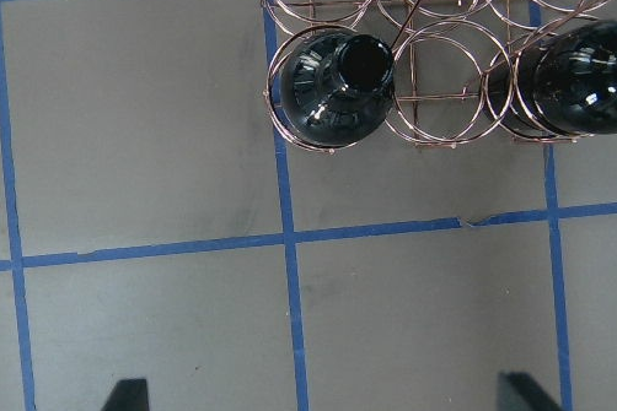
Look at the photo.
**Question:** What's the straight-line gap from fingertip to the basket located at [422, 5]?
**Answer:** approximately 16.6 inches

